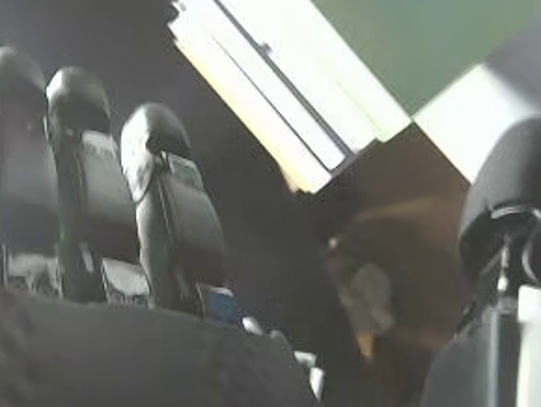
The spot at [267, 105] appears at a camera distance of 51 centimeters.
The camera's distance to the spot at [396, 329] comes out to 287 centimeters.
Looking through the camera, the spot at [411, 316] is about 271 centimeters away.
The image puts the spot at [433, 331] at a depth of 268 centimeters.
From where the picture was taken, the spot at [400, 245] is about 240 centimeters away.
